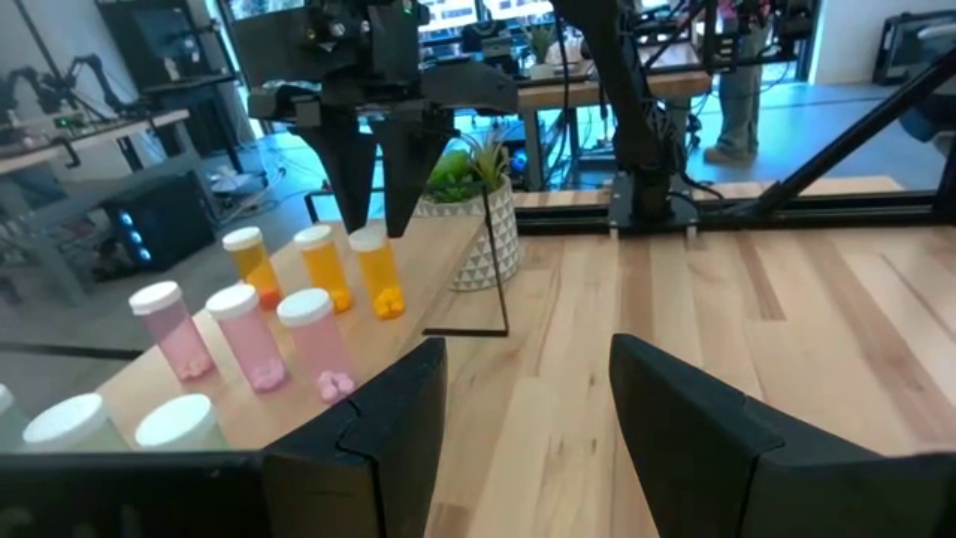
What's the horizontal offset of the white cap seen at (233,299) from the tool tip in this view? Report lengths in millimetres. Answer in a sentence.
Centering the tool tip on the white cap seen at (233,299) calls for a sideways translation of 148 millimeters to the left.
Would the gripper still be short of the white cap seen at (233,299) after advancing 100 millimeters in the direction it points? Yes or no?
yes
